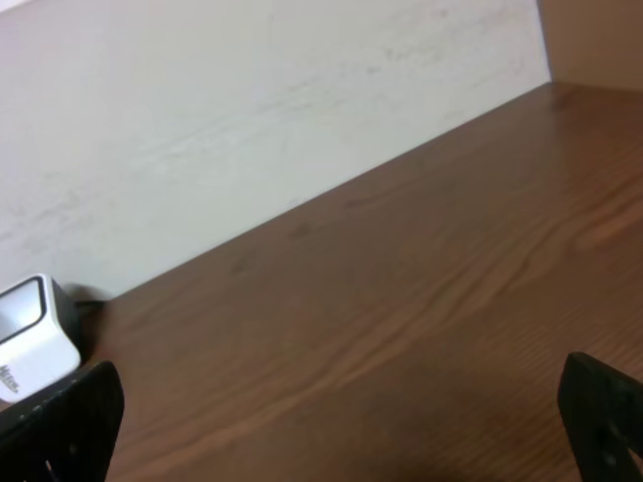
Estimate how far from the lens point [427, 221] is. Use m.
Somewhere near 0.466 metres.
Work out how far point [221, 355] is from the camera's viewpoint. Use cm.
Roughly 41.1 centimetres.
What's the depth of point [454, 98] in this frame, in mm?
It's 633 millimetres away.
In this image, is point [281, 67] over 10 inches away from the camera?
Yes.
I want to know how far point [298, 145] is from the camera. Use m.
Roughly 0.598 metres from the viewpoint.
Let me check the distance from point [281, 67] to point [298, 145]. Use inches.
I'd say 4.0 inches.
